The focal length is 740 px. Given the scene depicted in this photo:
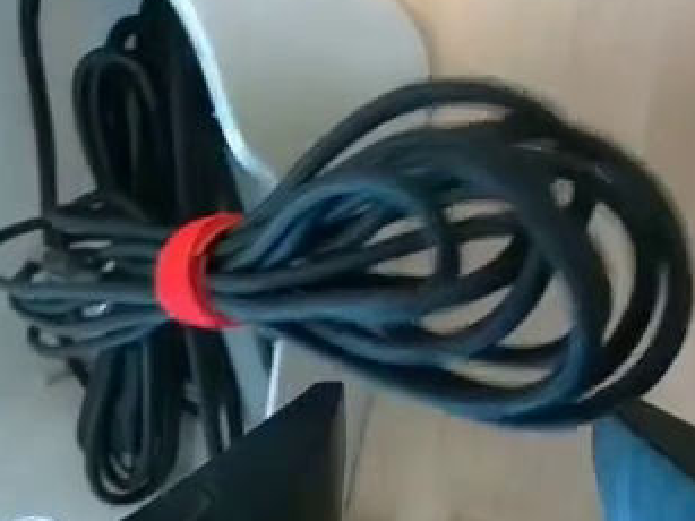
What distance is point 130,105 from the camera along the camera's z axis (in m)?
0.211

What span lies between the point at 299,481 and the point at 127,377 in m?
0.174

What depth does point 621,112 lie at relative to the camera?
15.8 cm

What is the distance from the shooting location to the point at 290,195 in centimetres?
11.4

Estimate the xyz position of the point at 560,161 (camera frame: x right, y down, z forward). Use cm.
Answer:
(2.8, -1.3, 9.5)

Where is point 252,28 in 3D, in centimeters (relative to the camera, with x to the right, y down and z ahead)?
(-1.6, -3.9, 12.8)

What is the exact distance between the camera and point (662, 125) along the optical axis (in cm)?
15.4

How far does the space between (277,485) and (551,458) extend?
0.135 metres

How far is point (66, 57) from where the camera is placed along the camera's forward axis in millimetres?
229

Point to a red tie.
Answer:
(200, 266)

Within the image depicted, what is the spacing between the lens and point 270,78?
12.9cm

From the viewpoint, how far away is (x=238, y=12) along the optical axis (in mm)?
127

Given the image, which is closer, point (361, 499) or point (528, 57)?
point (528, 57)

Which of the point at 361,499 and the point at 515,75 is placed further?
the point at 361,499

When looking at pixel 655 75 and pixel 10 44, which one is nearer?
pixel 655 75

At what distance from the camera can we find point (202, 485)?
0.244 ft

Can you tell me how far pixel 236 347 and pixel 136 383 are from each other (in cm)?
3.4
